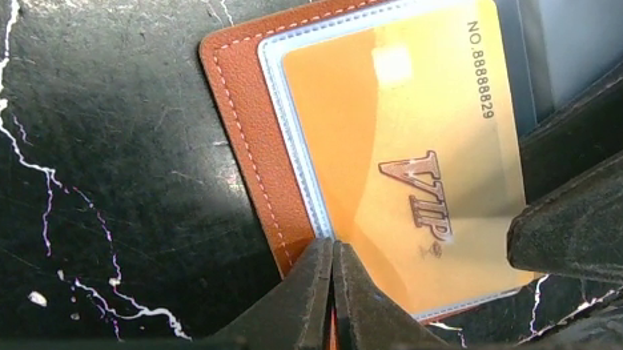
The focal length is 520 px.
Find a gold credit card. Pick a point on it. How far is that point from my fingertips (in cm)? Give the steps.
Where the fingertips would meet: pixel (331, 254), depth: about 14.9 cm
Gold credit card: pixel (405, 107), depth: about 14.1 cm
Ahead = object depth - fingertip depth = 14.1 - 14.9 = -0.8 cm
Right of the fingertips: about 2.0 cm
Down from the fingertips: about -4.1 cm
Distance = sqrt(ahead^2 + right^2 + down^2) = sqrt((-0.8)^2 + 2.0^2 + (-4.1)^2) = 4.6 cm
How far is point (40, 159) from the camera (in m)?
0.119
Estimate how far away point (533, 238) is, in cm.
11.6
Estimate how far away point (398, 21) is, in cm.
13.6
